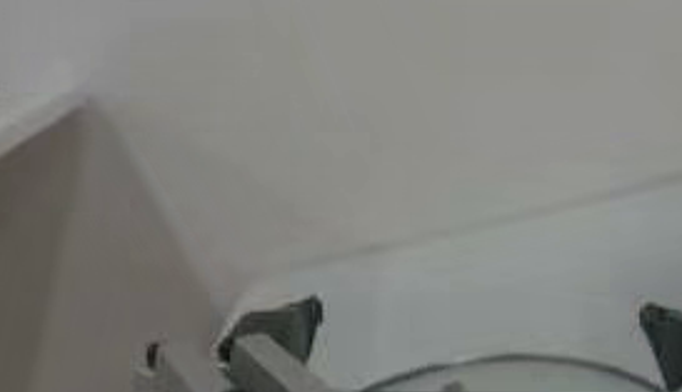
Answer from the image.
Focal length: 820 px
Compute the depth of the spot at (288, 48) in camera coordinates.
Approx. 67.0 centimeters.

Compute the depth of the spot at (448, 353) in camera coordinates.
Approx. 54.4 centimeters.

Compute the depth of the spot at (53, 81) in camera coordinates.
Approx. 70.7 centimeters.

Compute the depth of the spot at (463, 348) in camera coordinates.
Approx. 54.6 centimeters.

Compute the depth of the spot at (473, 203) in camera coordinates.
Approx. 69.8 centimeters.

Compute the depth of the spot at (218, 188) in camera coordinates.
Approx. 72.5 centimeters.

